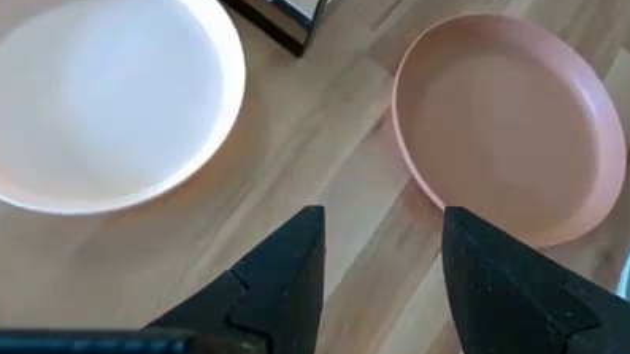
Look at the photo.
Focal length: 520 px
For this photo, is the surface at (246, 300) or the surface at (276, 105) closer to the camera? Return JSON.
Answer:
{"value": "surface at (246, 300)"}
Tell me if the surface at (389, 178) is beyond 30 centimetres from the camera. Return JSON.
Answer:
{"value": true}
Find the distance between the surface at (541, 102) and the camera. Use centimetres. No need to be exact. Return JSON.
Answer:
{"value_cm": 41}
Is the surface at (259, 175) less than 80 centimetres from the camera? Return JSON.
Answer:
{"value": true}
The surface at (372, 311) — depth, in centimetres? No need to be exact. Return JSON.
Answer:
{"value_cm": 33}
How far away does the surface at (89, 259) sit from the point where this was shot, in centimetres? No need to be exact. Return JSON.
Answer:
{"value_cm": 31}
